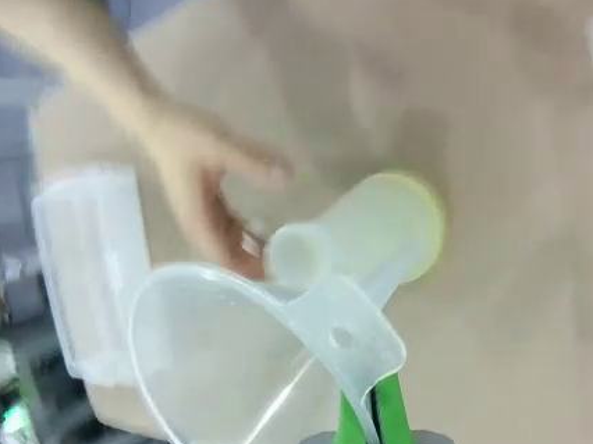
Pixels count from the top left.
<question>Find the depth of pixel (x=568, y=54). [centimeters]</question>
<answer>Around 36.1 centimeters</answer>
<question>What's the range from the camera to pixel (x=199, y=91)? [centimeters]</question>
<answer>Around 60.0 centimeters</answer>
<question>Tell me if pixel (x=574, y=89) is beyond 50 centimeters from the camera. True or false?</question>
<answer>False</answer>
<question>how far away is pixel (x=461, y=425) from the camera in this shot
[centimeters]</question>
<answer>Around 45.5 centimeters</answer>
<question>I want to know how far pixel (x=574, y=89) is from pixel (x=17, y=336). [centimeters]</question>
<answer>Around 198.8 centimeters</answer>
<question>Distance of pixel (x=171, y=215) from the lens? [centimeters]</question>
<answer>Around 65.6 centimeters</answer>
